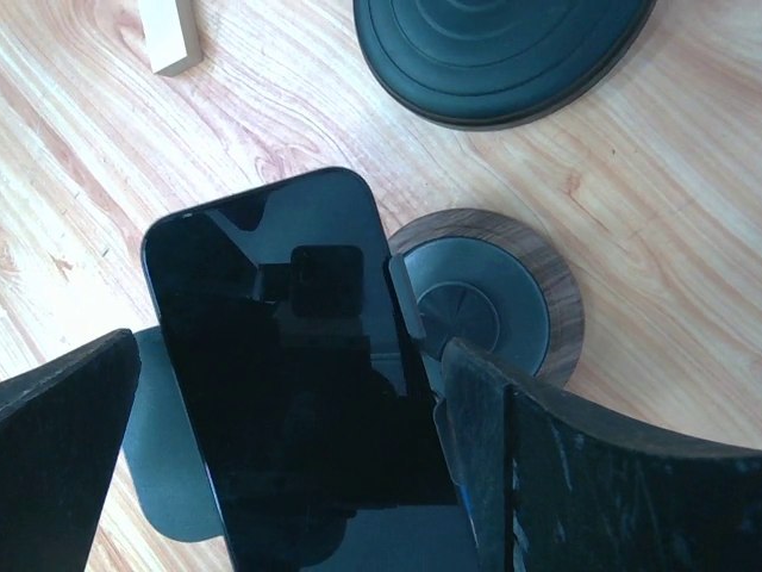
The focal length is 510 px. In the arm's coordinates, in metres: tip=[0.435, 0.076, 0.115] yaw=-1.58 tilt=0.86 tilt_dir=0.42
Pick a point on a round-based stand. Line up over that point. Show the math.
Round-based stand: pixel (493, 283)
Spot straight below the gripper: (287, 344)
Error right in the picture ≈ 0.047 m
Error up in the picture ≈ 0.011 m
Picture right, in the arm's axes = (cos(yaw), sin(yaw)) = (cos(-1.58), sin(-1.58)) = (-0.009, -1.000)
Picture up, in the arm's axes = (-sin(yaw), cos(yaw)) = (1.000, -0.009)
Move = error right * picture right + error up * picture up = 0.047 * (-0.009, -1.000) + 0.011 * (1.000, -0.009) = (0.011, -0.047) m
Goal = tip + move = (0.435, 0.076) + (0.011, -0.047) = (0.446, 0.029) m
Distance to move = sqrt(0.011^2 + (-0.047)^2) = 0.048 m
Lined up to begin with (within 0.02 m)? 0.048 >= 0.02, so no
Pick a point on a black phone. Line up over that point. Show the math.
Black phone: pixel (304, 384)
Spot straight below the gripper: (287, 344)
Error right in the picture ≈ 0.008 m
Error up in the picture ≈ -0.009 m
Picture right, in the arm's axes = (cos(yaw), sin(yaw)) = (cos(-1.58), sin(-1.58)) = (-0.009, -1.000)
Picture up, in the arm's axes = (-sin(yaw), cos(yaw)) = (1.000, -0.009)
Move = error right * picture right + error up * picture up = 0.008 * (-0.009, -1.000) + (-0.009) * (1.000, -0.009) = (-0.009, -0.008) m
Goal = tip + move = (0.435, 0.076) + (-0.009, -0.008) = (0.426, 0.068) m
Distance to move = sqrt((-0.009)^2 + (-0.008)^2) = 0.012 m
Lined up to begin with (within 0.02 m)? 0.012 < 0.02, so yes
